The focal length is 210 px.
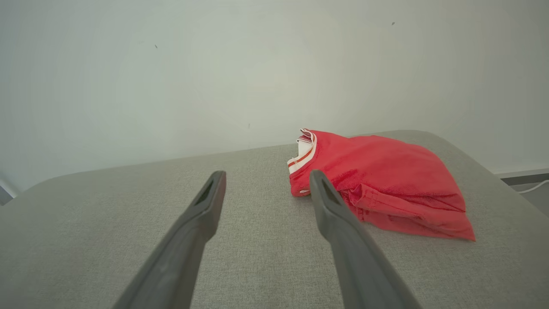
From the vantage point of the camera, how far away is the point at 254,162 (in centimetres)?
40.5

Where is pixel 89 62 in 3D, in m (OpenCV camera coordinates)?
(-0.476, -0.236, 0.526)

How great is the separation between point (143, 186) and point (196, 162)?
4.18 inches

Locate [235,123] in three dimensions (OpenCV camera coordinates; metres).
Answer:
(-0.107, -0.085, 0.596)

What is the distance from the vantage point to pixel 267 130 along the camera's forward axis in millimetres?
602

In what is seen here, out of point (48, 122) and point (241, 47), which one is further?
point (48, 122)

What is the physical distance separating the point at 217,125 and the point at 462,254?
1.837 ft

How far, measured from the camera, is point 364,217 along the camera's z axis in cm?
24.7

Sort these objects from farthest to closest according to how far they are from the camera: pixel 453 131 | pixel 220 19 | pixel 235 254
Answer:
pixel 453 131
pixel 220 19
pixel 235 254

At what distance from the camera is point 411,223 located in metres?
0.225

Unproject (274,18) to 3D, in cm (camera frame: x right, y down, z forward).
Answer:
(0.3, -29.7, 46.0)

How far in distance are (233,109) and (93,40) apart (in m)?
0.378

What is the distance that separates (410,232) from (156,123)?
0.643 m

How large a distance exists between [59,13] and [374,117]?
820mm

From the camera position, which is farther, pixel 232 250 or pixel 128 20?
pixel 128 20

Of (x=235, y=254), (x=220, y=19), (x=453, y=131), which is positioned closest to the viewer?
(x=235, y=254)

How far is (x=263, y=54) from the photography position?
50.0cm

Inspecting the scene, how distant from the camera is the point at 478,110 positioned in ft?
1.771

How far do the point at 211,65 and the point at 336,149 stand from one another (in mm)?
389

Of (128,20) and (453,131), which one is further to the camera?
(453,131)

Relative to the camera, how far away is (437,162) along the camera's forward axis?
0.275 m

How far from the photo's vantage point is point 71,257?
0.280 metres

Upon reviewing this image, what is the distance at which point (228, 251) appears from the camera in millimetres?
249
